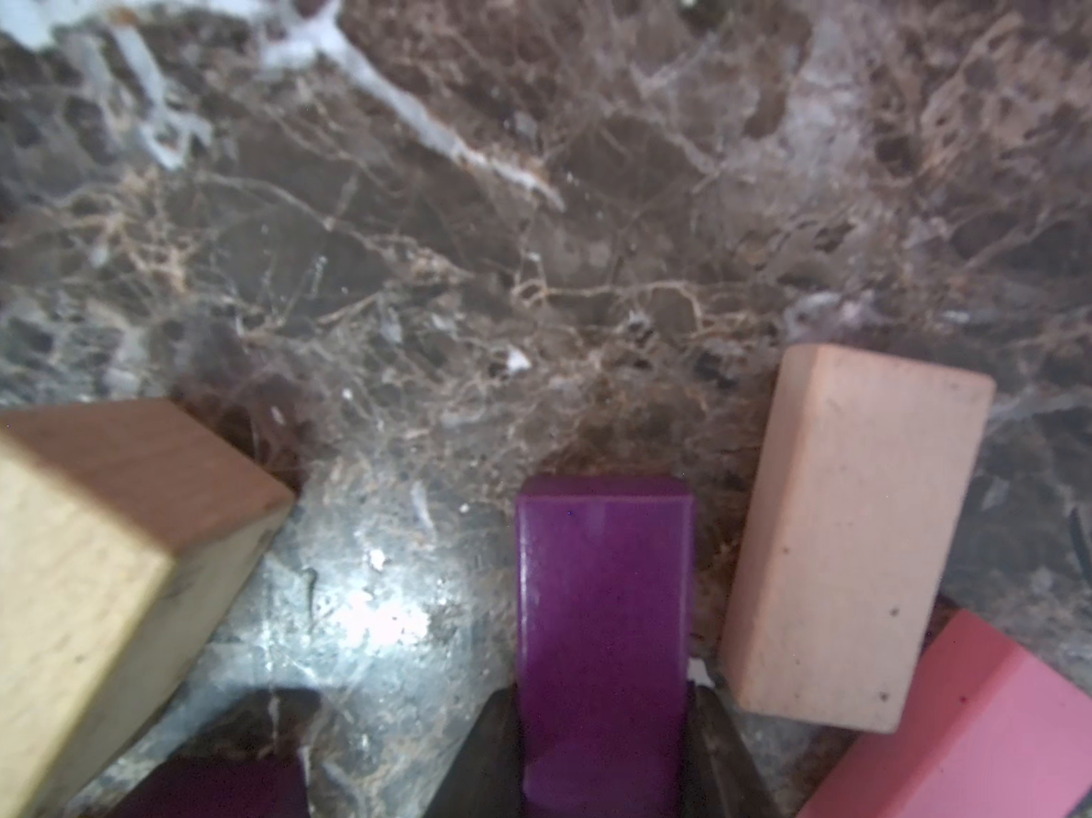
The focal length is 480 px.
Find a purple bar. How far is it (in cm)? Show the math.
Location: (603, 532)
Edge pixels: (517, 655), (687, 656)
Span in the image = √((687 − 517)² + (656 − 655)²) = 170 px
True span ≈ 2.8 cm
Depth = focal length × true span ÷ span in the image = 480 × 2.8 ÷ 170 = 7.9 cm
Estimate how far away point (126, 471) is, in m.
0.069
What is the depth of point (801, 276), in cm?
8.6
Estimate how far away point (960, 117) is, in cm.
8.2
